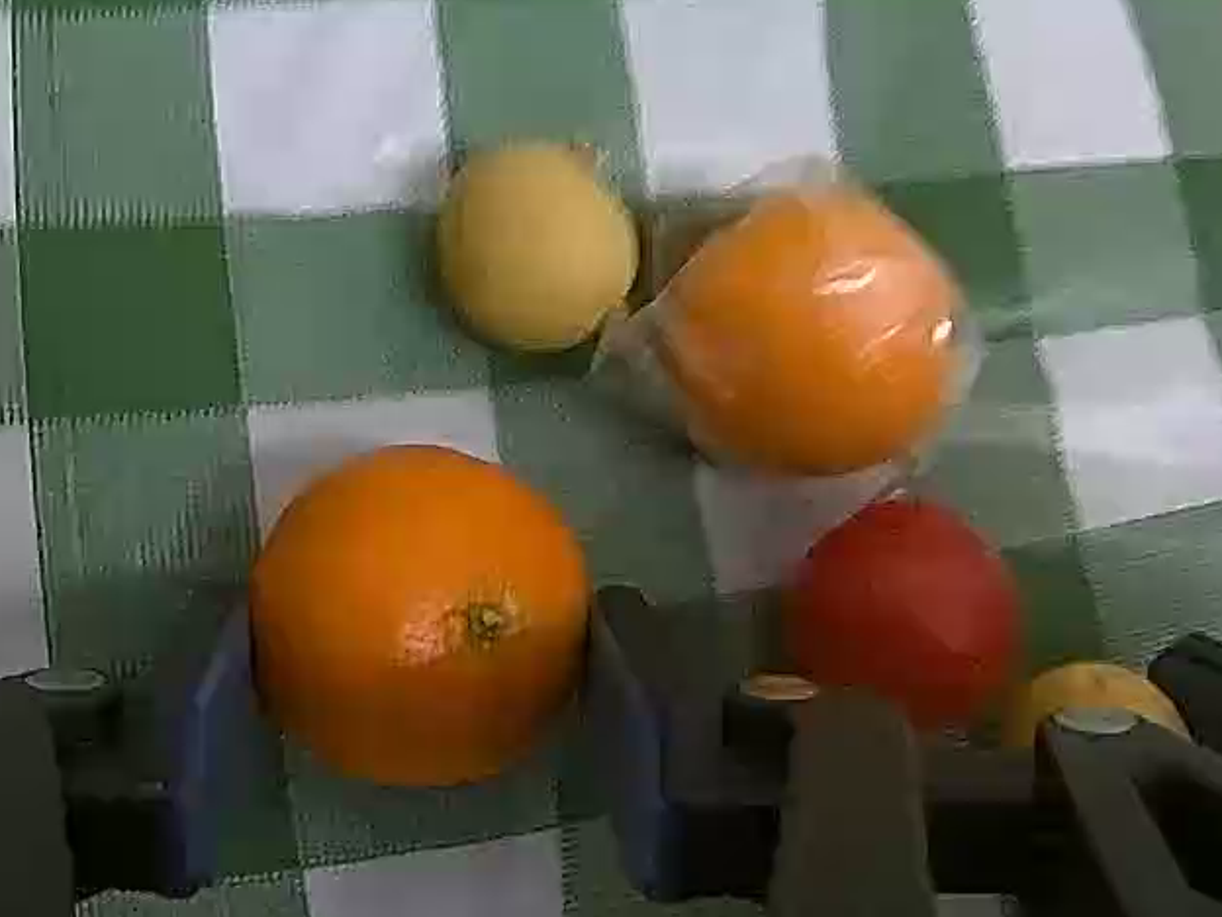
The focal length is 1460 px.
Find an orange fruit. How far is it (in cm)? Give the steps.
Position in the image: (420, 590)
Edges: (393, 782), (439, 448)
Apparent size = √((439 - 393)² + (782 - 448)²) = 337 px
True size ≈ 3.5 cm
Depth = focal length · true size / apparent size = 1460 · 3.5 / 337 = 15.2 cm
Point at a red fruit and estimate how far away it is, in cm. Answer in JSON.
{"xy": [909, 608], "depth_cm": 17.1}
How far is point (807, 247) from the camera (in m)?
0.18
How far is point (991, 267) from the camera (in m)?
0.21
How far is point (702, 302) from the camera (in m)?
0.18
